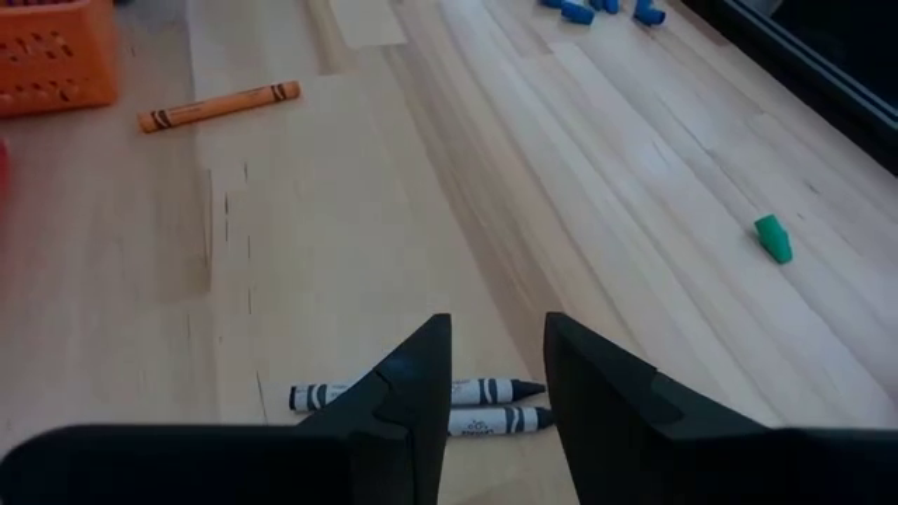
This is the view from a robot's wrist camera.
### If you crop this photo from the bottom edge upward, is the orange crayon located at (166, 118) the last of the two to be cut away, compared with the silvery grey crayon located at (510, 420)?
Yes.

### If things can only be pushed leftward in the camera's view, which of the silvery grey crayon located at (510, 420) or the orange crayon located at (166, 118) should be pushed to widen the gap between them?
The orange crayon.

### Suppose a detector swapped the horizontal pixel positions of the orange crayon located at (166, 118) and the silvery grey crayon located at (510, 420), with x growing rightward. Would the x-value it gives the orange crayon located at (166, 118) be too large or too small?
Too large.

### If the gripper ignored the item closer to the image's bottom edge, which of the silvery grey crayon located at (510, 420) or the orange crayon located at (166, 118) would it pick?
The orange crayon.

